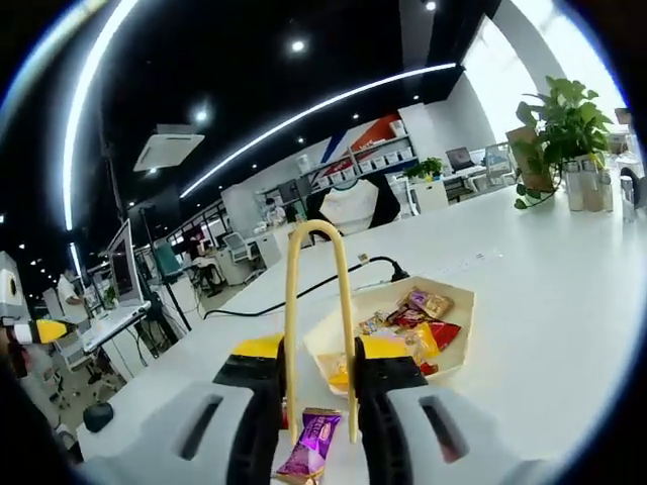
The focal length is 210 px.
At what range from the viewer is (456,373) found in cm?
14.2

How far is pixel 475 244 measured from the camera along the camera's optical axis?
1.227 feet

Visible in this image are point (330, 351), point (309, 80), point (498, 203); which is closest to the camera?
point (330, 351)

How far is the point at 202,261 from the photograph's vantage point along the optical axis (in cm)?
375.5

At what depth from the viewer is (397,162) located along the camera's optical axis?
4.194 metres

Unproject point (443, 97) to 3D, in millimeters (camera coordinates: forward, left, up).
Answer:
(3432, -2804, 3285)

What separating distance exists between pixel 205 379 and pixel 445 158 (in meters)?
5.014

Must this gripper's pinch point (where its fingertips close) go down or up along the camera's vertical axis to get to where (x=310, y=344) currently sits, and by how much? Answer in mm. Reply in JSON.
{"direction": "down", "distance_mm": 74}

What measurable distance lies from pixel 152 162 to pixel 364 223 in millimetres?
3178

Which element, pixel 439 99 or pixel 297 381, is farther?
pixel 439 99

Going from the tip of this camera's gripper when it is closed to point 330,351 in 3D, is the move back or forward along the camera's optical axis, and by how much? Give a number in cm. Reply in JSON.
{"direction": "forward", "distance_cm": 11.9}

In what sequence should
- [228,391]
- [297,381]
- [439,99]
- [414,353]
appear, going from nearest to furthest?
[228,391] → [414,353] → [297,381] → [439,99]

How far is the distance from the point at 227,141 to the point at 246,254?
2.263 meters

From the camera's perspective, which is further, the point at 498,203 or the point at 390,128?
the point at 390,128

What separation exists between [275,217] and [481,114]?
186.44 inches

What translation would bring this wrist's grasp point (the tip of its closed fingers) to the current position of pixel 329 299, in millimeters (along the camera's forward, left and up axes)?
(290, -6, -63)

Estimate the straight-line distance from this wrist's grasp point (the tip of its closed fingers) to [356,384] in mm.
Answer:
50

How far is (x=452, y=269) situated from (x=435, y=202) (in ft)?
7.747

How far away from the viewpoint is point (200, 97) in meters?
2.005

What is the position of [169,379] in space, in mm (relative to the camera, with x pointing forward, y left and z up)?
(257, 281, -258)

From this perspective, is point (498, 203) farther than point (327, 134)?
No

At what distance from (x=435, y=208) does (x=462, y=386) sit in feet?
8.578

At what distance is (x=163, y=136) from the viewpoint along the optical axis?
189.8 cm

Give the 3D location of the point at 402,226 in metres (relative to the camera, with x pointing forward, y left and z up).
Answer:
(0.771, -0.314, 0.054)

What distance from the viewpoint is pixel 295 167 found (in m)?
5.115

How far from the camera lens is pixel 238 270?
3.743 metres

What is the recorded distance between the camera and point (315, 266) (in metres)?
0.695
